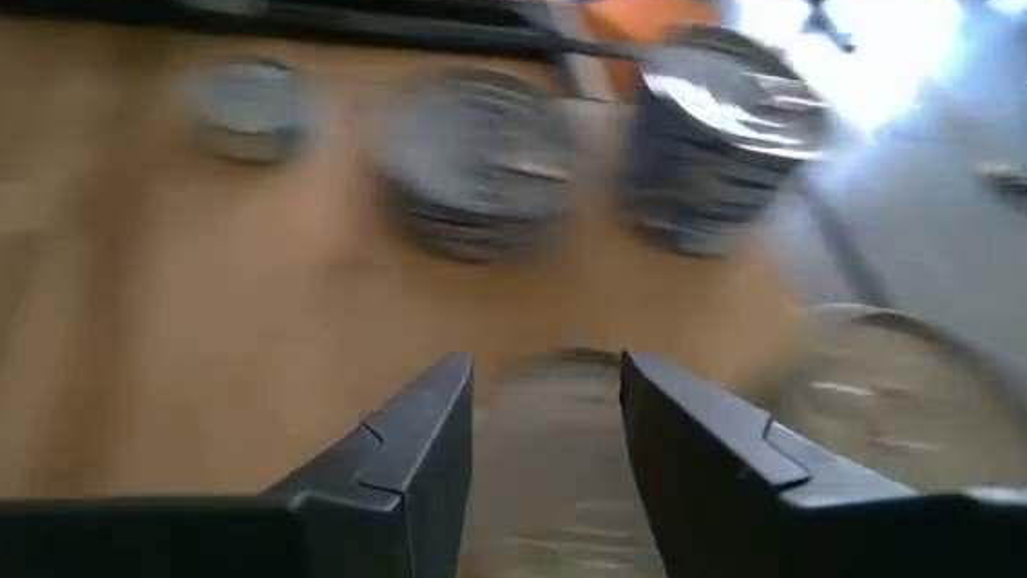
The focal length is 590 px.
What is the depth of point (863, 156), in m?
2.19
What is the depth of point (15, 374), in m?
0.31
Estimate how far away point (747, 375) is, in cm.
23.6
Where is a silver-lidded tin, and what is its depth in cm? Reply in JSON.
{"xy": [732, 120], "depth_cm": 22.1}
